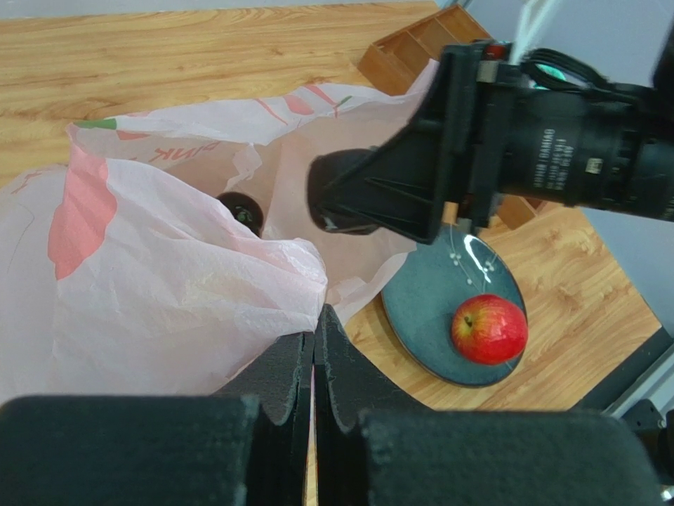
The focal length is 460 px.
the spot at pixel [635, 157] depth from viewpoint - 21.1 cm
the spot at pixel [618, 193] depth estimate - 22.1 cm
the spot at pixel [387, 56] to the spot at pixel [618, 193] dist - 59.0 cm
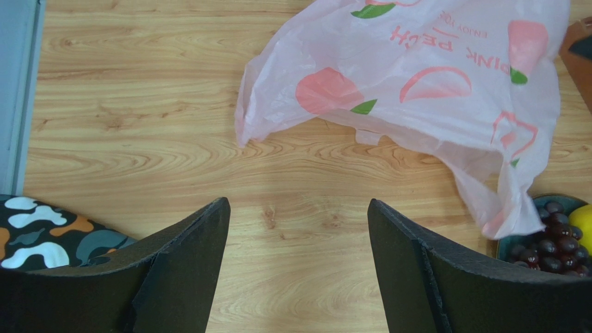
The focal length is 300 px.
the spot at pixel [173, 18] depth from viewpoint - 45.9 cm
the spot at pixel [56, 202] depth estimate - 39.1 cm
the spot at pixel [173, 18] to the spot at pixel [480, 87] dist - 43.7 cm
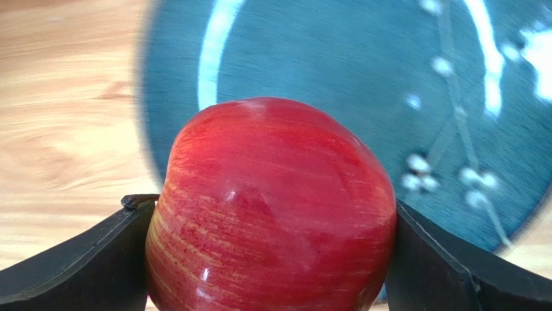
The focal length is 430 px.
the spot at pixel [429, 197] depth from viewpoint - 21.9 cm
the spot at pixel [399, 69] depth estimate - 21.6 cm
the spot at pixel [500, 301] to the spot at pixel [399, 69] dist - 16.4 cm
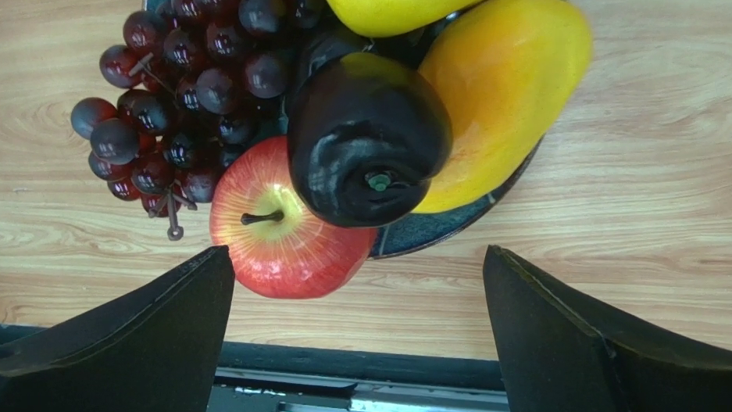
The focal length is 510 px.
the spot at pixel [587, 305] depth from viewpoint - 9.6 cm
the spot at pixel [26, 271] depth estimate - 38.3 cm
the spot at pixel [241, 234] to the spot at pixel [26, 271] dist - 26.7 cm
